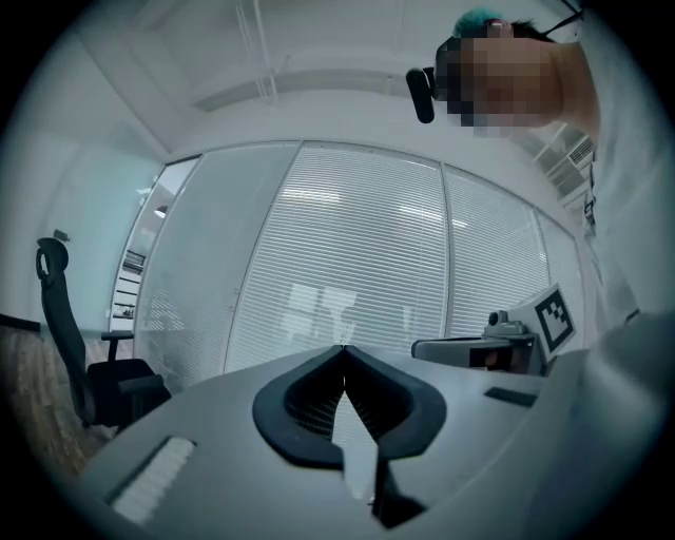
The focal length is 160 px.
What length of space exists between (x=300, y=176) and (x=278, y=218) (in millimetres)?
361

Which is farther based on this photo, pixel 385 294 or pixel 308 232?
pixel 308 232

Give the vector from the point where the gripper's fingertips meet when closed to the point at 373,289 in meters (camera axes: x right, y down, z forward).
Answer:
(0.172, 0.053, 0.683)

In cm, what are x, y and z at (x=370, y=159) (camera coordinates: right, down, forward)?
(23.8, -80.8, 103.0)

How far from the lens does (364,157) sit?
40.85 inches

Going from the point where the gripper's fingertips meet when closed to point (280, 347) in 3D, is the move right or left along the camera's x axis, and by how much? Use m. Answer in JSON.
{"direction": "left", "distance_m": 0.305}

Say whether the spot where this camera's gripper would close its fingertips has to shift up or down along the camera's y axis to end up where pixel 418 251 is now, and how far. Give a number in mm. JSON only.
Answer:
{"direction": "up", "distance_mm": 150}

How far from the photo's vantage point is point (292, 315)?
77.3cm

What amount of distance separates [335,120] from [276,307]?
1.546 m

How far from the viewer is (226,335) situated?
2.420ft

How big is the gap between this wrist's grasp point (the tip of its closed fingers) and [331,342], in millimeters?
696

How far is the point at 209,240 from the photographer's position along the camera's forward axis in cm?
90.2

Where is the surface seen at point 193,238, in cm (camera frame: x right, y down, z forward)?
(-106.2, -21.9, 91.7)

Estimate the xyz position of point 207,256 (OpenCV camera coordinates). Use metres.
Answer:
(-0.864, -0.079, 0.872)

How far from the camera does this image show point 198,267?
856mm

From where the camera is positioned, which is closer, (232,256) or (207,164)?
(232,256)

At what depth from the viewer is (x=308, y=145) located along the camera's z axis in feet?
3.575

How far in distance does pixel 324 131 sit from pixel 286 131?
354mm

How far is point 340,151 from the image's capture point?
3.488 ft

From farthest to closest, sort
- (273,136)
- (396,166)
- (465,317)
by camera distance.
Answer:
(273,136)
(396,166)
(465,317)

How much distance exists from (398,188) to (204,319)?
1480 mm

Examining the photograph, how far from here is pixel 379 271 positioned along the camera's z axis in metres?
0.816

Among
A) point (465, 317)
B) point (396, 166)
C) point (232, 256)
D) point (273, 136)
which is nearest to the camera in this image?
point (465, 317)

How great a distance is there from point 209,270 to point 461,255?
1.555 metres

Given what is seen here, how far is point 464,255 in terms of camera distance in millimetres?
810

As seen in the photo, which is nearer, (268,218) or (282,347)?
(282,347)

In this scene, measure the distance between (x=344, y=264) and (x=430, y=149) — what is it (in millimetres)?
1179
